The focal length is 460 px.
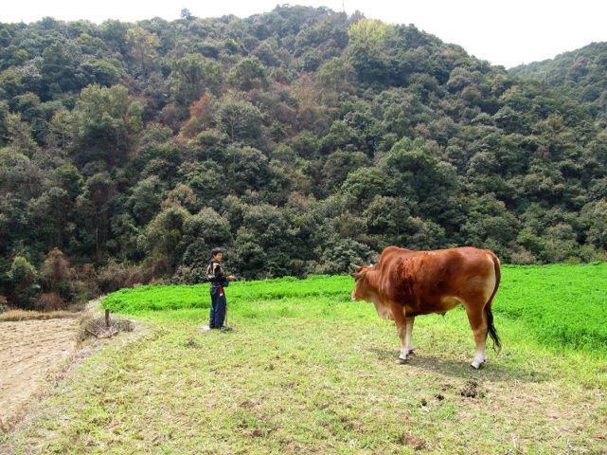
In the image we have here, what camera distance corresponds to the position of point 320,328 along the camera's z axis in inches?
430

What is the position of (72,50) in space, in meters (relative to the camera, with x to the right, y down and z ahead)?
(-26.13, -19.97, 51.53)

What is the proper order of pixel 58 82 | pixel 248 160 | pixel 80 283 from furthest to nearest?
pixel 58 82 → pixel 248 160 → pixel 80 283

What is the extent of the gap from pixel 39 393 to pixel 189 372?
2509 mm

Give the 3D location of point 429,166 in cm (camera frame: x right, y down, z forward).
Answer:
(1036, -503, 3750)

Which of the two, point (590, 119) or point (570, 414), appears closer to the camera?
point (570, 414)

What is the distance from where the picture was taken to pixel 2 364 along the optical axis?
1183cm

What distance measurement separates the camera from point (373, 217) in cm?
3388

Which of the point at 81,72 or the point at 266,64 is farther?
the point at 266,64

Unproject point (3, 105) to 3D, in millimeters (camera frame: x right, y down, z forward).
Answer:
(-26001, -10540, 39469)

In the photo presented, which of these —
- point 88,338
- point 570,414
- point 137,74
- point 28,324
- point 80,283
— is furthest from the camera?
point 137,74

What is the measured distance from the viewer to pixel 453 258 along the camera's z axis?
7539 millimetres

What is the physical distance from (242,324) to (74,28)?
64.1 metres

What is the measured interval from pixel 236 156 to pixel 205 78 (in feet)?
51.4

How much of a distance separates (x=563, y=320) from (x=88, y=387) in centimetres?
936

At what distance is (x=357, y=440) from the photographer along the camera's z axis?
512cm

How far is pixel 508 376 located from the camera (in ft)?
22.9

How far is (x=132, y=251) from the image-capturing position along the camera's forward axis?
32625 mm

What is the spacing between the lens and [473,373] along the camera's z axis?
725 cm

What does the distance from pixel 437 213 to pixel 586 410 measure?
32.3 meters

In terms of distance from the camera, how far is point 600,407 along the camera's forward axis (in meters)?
5.72

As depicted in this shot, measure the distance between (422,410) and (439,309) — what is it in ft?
8.10

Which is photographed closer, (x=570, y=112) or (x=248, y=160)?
(x=248, y=160)
